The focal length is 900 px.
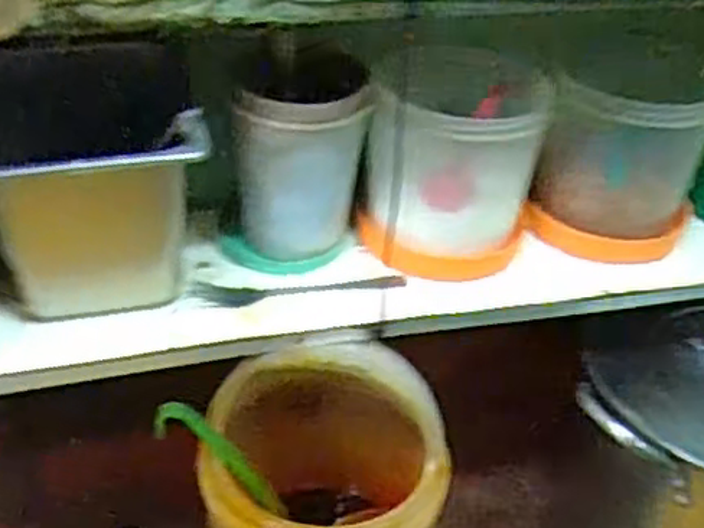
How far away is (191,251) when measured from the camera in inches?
27.58

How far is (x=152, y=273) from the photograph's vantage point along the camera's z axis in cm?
64.3

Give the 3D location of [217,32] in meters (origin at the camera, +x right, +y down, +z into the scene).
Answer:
(-0.098, -0.169, 0.652)

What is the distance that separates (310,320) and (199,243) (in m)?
0.113

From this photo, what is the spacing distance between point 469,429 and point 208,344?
322 millimetres

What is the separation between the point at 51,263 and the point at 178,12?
211mm

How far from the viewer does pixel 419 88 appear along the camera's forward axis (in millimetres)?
706

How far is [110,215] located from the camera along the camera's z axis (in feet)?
1.997

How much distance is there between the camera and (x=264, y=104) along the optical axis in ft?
2.025

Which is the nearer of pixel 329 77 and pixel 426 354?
pixel 329 77

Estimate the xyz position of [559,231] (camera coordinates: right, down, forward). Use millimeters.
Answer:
(169, -27, 741)

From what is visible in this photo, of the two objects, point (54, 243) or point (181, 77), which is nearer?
point (54, 243)

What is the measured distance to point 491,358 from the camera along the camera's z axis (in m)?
0.879

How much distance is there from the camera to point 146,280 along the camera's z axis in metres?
0.644

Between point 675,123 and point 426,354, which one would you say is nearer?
point 675,123

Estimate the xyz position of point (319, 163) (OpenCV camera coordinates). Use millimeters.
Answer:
(-24, -73, 653)

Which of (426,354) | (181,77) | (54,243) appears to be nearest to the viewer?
(54,243)

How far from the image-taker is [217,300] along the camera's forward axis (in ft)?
2.169

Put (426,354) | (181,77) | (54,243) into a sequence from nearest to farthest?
(54,243), (181,77), (426,354)

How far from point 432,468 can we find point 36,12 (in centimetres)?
42.5

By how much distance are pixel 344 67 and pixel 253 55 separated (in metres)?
0.069

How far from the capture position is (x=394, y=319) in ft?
2.179

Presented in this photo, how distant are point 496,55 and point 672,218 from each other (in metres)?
0.205
